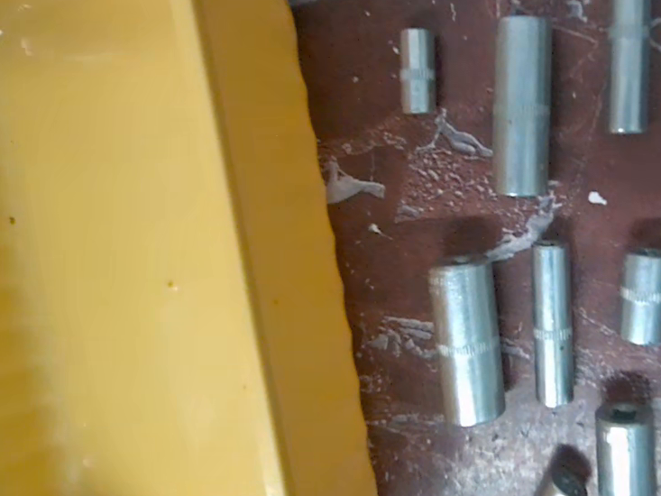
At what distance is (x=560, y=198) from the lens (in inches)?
6.98

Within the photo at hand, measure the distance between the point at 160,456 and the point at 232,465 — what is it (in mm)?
32

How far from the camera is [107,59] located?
9.88 inches

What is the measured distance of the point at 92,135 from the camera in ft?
0.853

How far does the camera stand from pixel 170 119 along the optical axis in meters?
0.241

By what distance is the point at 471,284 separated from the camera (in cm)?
17.9

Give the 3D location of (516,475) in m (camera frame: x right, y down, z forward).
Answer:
(0.063, 0.072, 0.200)

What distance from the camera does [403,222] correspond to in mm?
206

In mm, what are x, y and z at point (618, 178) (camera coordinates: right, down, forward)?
(86, -19, 167)

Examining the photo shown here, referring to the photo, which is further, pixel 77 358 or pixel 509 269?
pixel 77 358

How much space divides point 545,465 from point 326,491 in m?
0.071

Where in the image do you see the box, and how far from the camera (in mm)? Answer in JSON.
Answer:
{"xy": [23, 254], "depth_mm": 284}

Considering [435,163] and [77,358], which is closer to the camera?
[435,163]

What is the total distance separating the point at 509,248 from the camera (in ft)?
0.619

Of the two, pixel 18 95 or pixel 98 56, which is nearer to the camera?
pixel 98 56

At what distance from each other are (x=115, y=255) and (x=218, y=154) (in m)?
0.120

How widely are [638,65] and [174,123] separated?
0.163 metres

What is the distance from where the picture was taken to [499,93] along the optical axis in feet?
0.553
